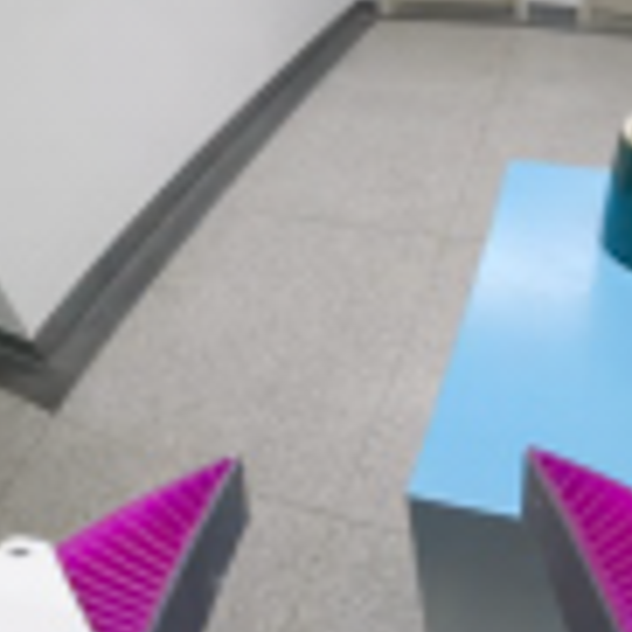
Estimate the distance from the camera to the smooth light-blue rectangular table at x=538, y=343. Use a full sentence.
The distance from the camera to the smooth light-blue rectangular table at x=538, y=343 comes out to 0.46 meters.
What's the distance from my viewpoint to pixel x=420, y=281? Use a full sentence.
The z-distance from the camera to pixel x=420, y=281 is 1.87 meters.
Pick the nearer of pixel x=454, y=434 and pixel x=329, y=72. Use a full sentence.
Out of pixel x=454, y=434 and pixel x=329, y=72, closest to the camera is pixel x=454, y=434.
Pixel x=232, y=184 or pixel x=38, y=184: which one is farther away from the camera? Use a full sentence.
Of pixel x=232, y=184 and pixel x=38, y=184, the one sitting further away is pixel x=232, y=184.
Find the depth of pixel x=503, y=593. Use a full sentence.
Relative to the camera, pixel x=503, y=593 sits at a depth of 0.49 meters.
